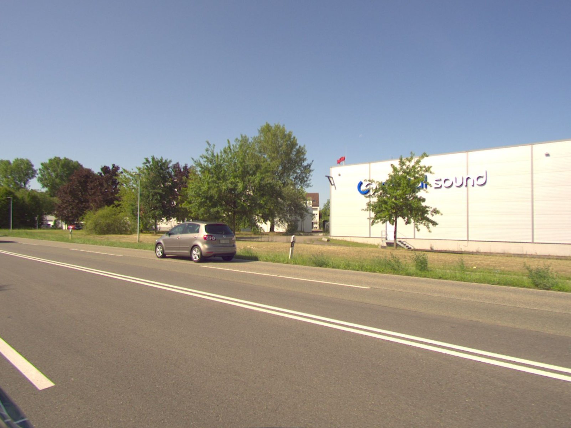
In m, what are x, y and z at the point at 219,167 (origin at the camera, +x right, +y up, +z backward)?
(-5.14, 3.48, -27.31)

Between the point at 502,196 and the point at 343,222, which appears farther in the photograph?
the point at 343,222

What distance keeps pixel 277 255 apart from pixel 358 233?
91.3 feet

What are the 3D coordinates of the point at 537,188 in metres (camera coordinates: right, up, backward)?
(21.35, 2.08, -30.89)

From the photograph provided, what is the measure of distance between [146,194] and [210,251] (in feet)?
91.3

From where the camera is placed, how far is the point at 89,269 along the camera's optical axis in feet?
34.5

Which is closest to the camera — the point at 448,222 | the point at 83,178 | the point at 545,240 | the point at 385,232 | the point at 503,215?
the point at 545,240

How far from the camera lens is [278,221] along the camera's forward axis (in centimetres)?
5403

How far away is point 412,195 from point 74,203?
5445cm

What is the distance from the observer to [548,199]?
3041 cm

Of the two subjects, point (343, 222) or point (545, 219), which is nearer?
point (545, 219)

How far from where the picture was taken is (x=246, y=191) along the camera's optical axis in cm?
3061

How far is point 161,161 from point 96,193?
20.9 meters

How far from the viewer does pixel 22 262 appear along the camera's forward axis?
12464 mm

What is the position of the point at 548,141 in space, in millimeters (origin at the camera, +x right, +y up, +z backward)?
(21954, 5875, -30486)

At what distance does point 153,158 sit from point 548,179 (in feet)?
123

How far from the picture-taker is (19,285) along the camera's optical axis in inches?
317

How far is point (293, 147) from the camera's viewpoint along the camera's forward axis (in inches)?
2190

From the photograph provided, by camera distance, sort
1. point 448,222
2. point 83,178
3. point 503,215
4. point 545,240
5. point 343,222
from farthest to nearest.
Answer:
point 83,178, point 343,222, point 448,222, point 503,215, point 545,240

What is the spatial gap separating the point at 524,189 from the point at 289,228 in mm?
31702

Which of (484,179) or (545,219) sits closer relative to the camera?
(545,219)

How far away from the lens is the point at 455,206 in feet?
114

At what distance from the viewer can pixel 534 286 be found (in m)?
8.97
